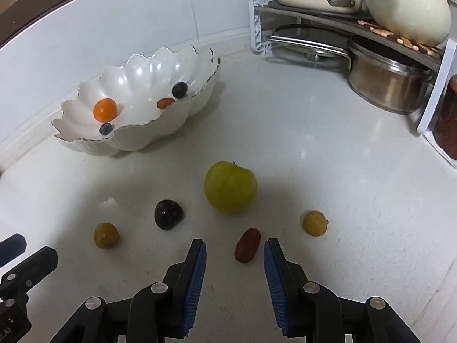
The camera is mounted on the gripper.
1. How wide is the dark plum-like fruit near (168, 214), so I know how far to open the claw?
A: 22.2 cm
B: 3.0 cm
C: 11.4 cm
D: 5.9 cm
B
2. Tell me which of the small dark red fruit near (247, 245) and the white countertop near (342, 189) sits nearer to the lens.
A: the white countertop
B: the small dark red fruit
B
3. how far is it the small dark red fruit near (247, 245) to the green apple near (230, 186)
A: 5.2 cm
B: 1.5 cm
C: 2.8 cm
A
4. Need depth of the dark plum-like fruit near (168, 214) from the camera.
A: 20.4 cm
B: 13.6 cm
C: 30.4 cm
A
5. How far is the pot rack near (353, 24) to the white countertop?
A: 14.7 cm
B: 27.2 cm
B
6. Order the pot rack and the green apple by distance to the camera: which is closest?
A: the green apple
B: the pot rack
A
